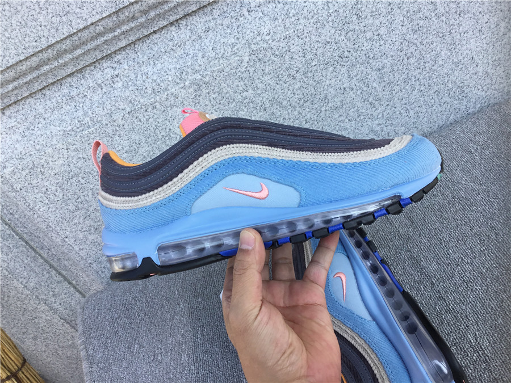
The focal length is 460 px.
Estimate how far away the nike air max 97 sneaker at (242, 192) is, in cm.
38.1
